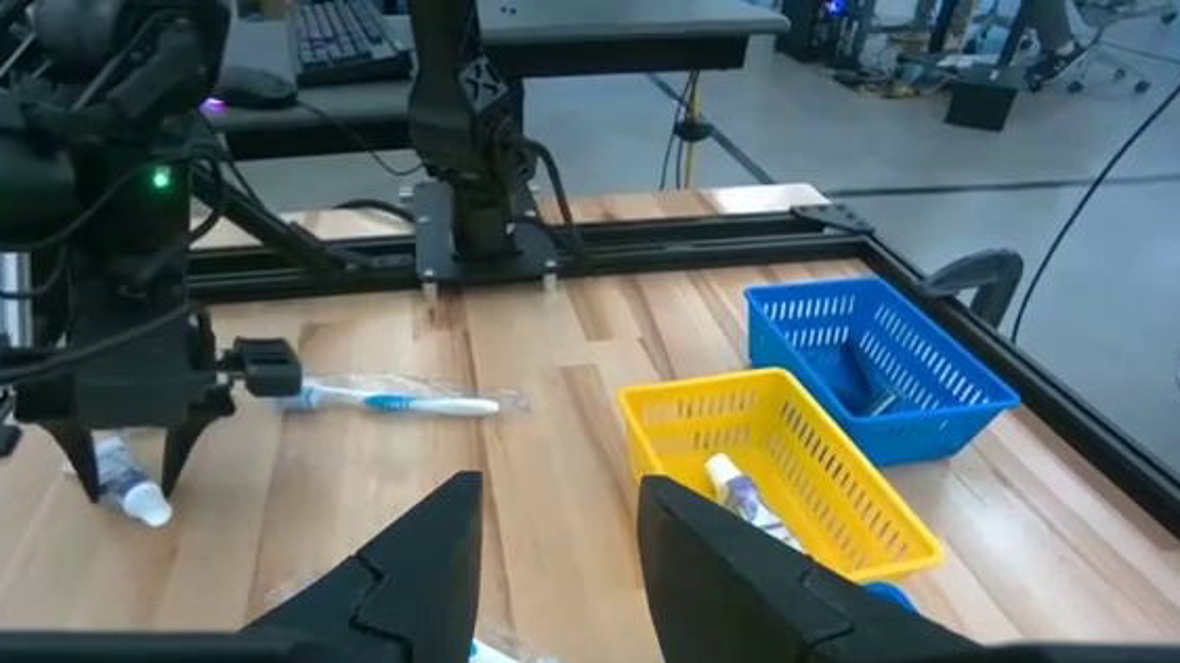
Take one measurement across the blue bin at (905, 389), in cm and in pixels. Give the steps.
Actual span ≈ 16.4 cm
Edges: (773, 286), (967, 443)
Apparent span = sqrt((967 - 773)^2 + (443 - 286)^2) = 250 px
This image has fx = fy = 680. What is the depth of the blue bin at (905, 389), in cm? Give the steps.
Depth = focal length * actual span / apparent span = 680 * 16.4 / 250 = 44.6 cm
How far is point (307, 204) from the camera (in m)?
0.828
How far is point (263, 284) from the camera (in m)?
0.594
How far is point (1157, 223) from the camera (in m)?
2.673
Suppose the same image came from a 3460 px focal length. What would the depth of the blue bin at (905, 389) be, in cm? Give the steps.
Depth = focal length * actual span / apparent span = 3460 * 16.4 / 250 = 227.0 cm
